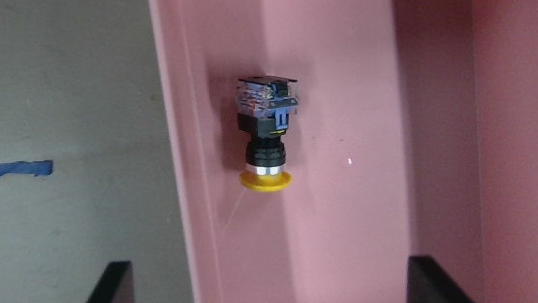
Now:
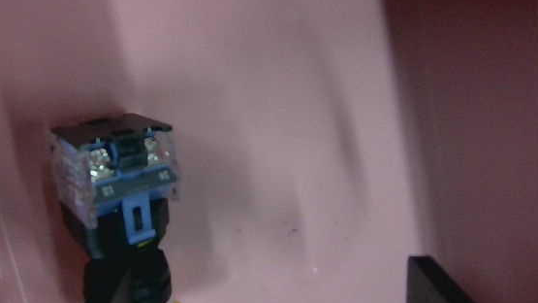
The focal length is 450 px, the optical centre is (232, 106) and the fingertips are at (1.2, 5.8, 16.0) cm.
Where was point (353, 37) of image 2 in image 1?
[379, 46]
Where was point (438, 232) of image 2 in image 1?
[414, 149]
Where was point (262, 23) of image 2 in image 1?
[334, 35]
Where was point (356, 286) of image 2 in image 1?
[370, 171]
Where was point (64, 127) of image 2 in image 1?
[242, 79]
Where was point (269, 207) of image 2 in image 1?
[330, 127]
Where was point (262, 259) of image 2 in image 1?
[324, 153]
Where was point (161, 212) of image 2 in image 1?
[288, 119]
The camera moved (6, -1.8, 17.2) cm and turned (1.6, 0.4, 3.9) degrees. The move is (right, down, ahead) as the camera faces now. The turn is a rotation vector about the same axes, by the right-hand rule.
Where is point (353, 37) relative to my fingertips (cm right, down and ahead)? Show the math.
Match in image 1: (379, 46)
Lens distortion: small
With the camera's turn undone = (379, 46) rotated by (-1.6, -0.4, -3.9) degrees = (371, 49)
Disparity in x = 371 - 353 = 18 px
Pixels from centre = 371 - 232 = 139 px
Depth = (focal length * move right - pixels from centre * move ahead) / disparity = (450 * 6 - 139 * 17.2) / 18 = (2700 - 2390.8) / 18 = 309.2 / 18 = 17.2 cm
Right of the camera = (x - centre x) * depth / focal length = (353 - 232) * 17.2 / 450 = 4.6 cm
Down from the camera = (y - centre y) * depth / focal length = (37 - 106) * 17.2 / 450 = -2.6 cm
From the fingertips = (right, down, depth) - fingertips = (4.6, -2.6, 17.2) - (1.2, 5.8, 16.0) = (3.4, -8.4, 1.2) cm
If I closed now, would that point be between the fingertips? no
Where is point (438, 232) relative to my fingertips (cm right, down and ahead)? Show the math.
Match in image 1: (414, 149)
Lens distortion: small
With the camera's turn undone = (414, 149) rotated by (-1.6, -0.4, -3.9) degrees = (414, 149)
Disparity in y = 149 - 232 = -83 px
Pixels from centre = 149 - 106 = 43 px
Depth = (focal length * move down - pixels from centre * move ahead) / disparity = (450 * (-1.8) - 43 * 17.2) / (-83) = (-810 - 739.6) / (-83) = -1549.6 / (-83) = 18.7 cm
Right of the camera = (x - centre x) * depth / focal length = (438 - 232) * 18.7 / 450 = 8.6 cm
Down from the camera = (y - centre y) * depth / focal length = (232 - 106) * 18.7 / 450 = 5.2 cm
From the fingertips = (right, down, depth) - fingertips = (8.6, 5.2, 18.7) - (1.2, 5.8, 16.0) = (7.4, -0.6, 2.7) cm
If I closed now, would that point be between the fingertips? no
